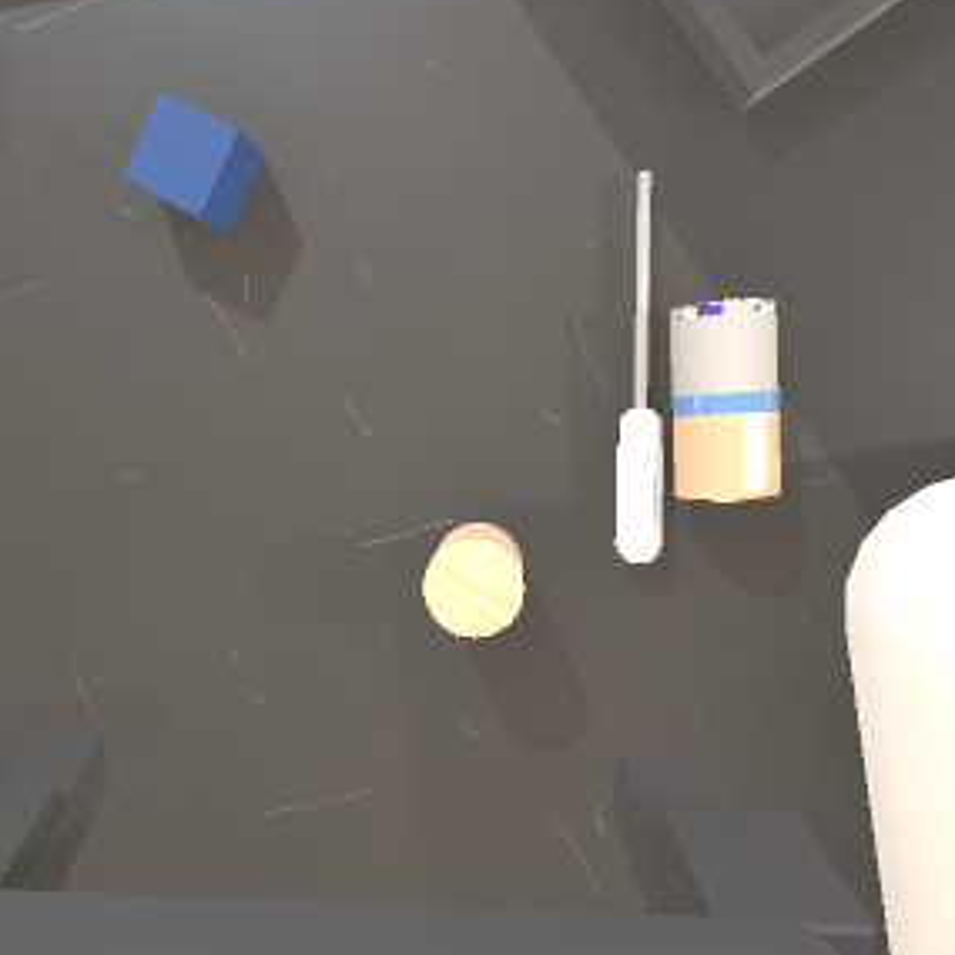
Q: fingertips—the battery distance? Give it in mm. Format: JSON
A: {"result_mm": 128}
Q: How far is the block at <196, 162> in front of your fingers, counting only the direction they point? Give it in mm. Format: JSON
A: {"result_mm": 105}
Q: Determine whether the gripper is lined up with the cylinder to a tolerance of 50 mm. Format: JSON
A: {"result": true}
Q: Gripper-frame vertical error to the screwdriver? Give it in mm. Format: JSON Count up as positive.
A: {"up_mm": 49}
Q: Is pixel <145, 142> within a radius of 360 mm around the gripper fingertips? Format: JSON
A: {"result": true}
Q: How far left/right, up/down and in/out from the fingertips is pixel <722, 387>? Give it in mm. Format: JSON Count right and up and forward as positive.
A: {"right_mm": 89, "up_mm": 62, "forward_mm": 71}
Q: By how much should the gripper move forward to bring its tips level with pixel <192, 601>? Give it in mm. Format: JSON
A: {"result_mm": 103}
